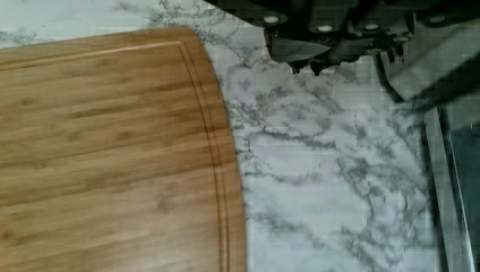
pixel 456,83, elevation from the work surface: 3.4 inches
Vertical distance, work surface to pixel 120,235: 0.7 inches
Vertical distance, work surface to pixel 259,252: 0.0 inches
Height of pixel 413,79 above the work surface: 2.4 inches
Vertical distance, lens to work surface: 14.8 inches
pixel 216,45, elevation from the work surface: 0.0 inches
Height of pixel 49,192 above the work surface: 0.7 inches
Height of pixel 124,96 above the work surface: 0.7 inches
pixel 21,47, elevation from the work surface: 0.7 inches
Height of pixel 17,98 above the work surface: 0.7 inches
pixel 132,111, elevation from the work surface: 0.7 inches
